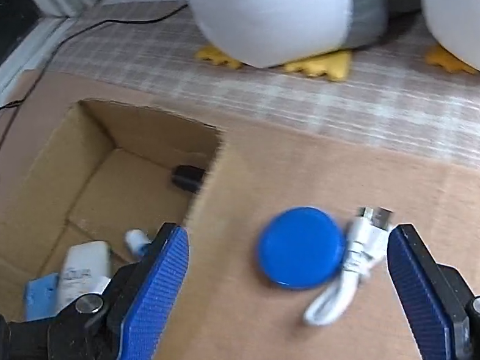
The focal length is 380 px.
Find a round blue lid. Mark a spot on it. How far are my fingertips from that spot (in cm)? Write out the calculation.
Where the fingertips would meet: pixel (289, 235), depth ≈ 12.9 cm
Round blue lid: pixel (303, 246), depth ≈ 20.9 cm
Ahead = object depth − fingertip depth = 20.9 − 12.9 = 8.0 cm
Right of the fingertips ≈ 0.8 cm
Down from the fingertips ≈ 2.9 cm
Total distance = √(ahead² + right² + down²) = √(8.0² + 0.8² + 2.9²) = 8.5 cm
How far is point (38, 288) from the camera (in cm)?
23.4
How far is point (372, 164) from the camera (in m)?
0.242
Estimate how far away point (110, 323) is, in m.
0.067
